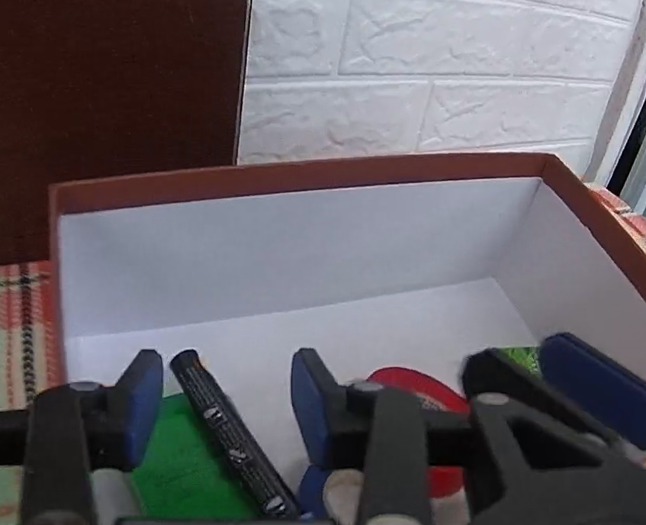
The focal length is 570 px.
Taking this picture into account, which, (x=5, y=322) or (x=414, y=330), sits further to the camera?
(x=414, y=330)

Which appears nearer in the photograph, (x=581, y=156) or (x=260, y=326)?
(x=260, y=326)

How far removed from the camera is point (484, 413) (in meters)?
0.095

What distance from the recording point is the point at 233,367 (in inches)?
12.05

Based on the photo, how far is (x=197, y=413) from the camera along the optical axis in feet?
0.831

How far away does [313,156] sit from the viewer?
441mm

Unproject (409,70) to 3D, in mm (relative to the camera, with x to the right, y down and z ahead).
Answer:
(72, -151, 434)

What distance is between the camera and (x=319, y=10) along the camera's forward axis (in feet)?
1.192

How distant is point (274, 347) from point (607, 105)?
0.524 metres

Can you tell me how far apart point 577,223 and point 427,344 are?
11.7cm

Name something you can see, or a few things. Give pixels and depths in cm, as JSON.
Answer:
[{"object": "black marker", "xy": [233, 438], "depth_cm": 24.0}, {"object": "box", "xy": [621, 255], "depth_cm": 28.9}]

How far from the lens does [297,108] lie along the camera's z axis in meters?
0.406

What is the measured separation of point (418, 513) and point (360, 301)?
0.958 feet

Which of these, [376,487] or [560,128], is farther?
[560,128]

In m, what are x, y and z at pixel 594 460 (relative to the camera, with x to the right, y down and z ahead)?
(0.044, 0.031, 0.079)

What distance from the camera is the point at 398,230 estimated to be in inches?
12.70

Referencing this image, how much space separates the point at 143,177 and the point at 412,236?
0.537 ft

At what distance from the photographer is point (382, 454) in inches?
3.22
